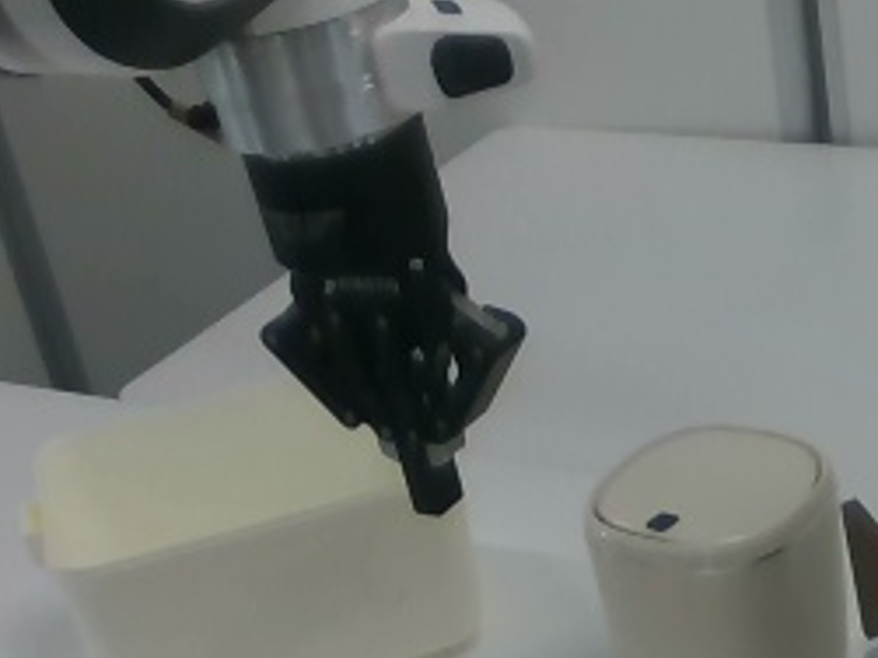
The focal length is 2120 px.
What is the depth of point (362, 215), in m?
0.851
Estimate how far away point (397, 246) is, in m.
0.863
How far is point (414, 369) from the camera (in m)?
0.908
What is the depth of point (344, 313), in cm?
90.1
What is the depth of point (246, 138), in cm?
83.5
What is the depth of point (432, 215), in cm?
87.4
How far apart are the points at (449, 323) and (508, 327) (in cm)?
3.0
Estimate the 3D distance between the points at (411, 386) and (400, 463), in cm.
4.8
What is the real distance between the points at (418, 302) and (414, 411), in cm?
5.4
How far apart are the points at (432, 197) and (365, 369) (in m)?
0.083
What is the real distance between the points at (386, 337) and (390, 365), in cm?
1.5
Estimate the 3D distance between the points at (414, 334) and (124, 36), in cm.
19.8
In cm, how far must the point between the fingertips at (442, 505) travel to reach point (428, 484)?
2.2
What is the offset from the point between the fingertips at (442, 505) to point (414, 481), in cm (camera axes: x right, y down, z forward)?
-1.0, -1.0, -1.7
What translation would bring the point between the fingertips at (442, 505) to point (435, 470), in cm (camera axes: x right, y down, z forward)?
0.0, -1.4, -2.1
